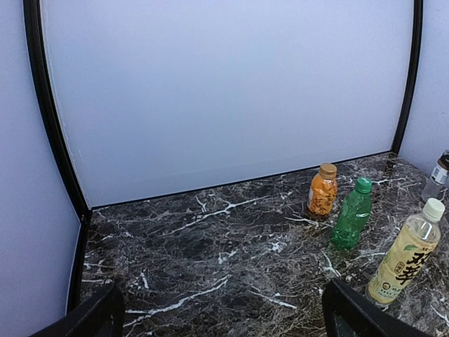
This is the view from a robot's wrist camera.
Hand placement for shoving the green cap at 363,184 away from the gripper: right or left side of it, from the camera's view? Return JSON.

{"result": "left"}

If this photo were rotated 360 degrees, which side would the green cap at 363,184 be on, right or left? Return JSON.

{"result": "right"}

